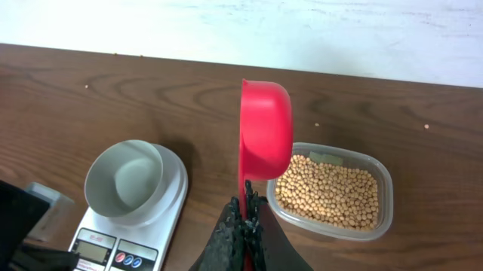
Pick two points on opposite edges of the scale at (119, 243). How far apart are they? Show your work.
True size ≈ 12.9 cm
Opposite edges: (88, 200), (176, 221)
Size in the image = √((176 - 88)² + (221 - 200)²) = 90 px
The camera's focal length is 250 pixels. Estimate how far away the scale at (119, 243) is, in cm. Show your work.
Distance = focal length · true size / size in the image = 250 · 12.9 / 90 = 35.8 cm
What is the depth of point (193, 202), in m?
0.41
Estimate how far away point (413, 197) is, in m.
0.38
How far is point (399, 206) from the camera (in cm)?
37.7
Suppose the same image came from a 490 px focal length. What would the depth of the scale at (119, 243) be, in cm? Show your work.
Distance = focal length · true size / size in the image = 490 · 12.9 / 90 = 70.2 cm
